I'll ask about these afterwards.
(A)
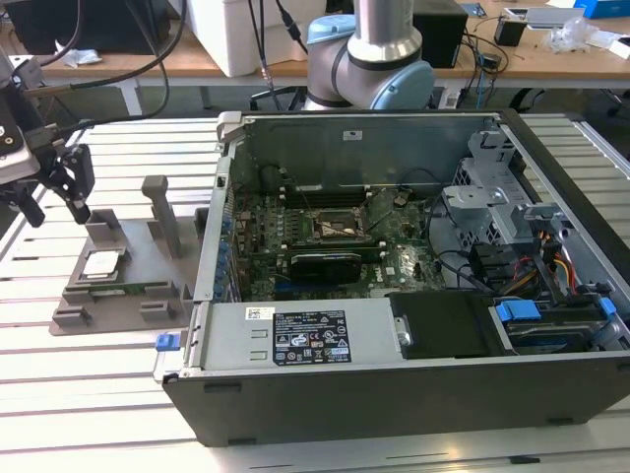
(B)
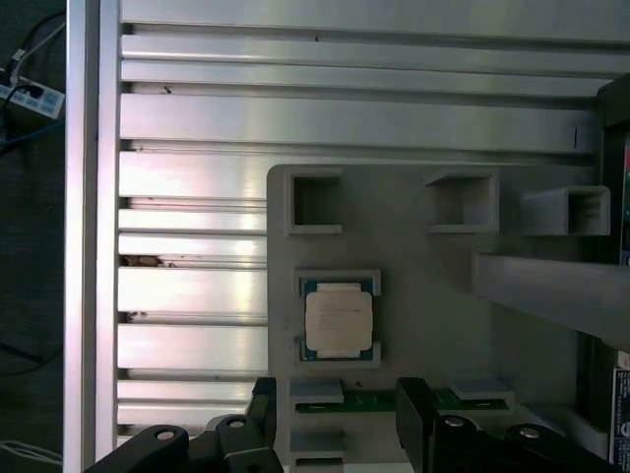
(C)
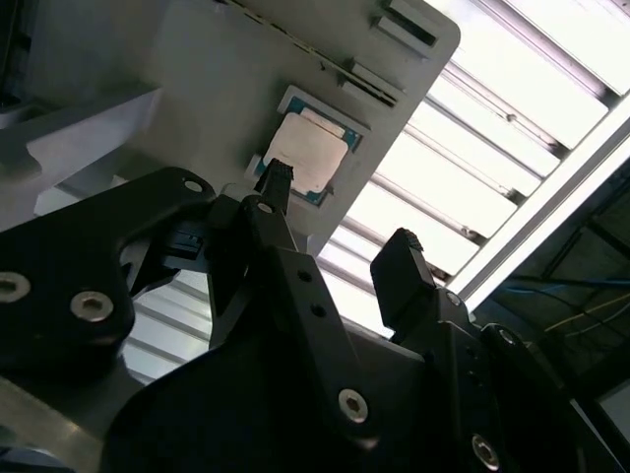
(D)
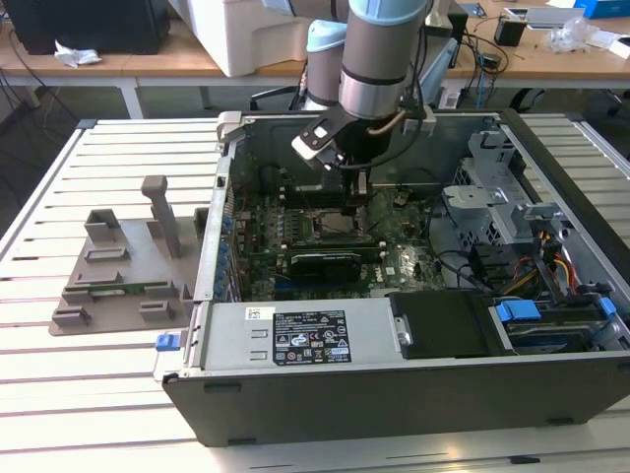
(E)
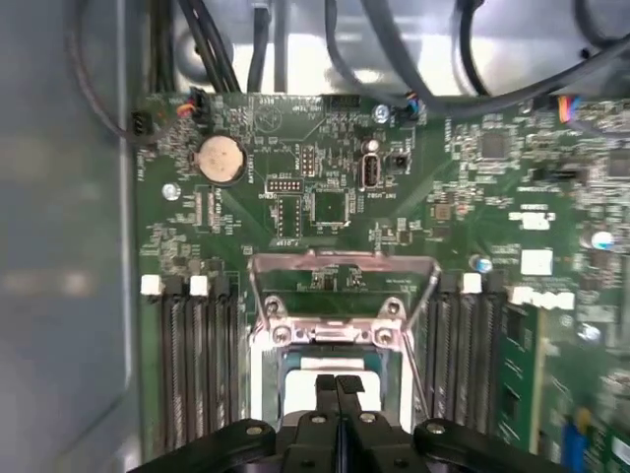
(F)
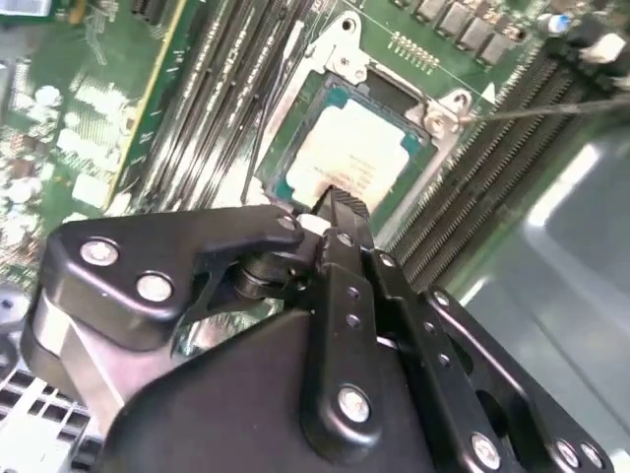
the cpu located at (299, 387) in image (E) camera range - 17.4 cm
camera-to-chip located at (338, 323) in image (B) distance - 25.1 cm
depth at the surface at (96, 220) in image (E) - 15.3 cm
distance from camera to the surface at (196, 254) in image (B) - 27.0 cm
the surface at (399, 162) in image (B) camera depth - 27.2 cm
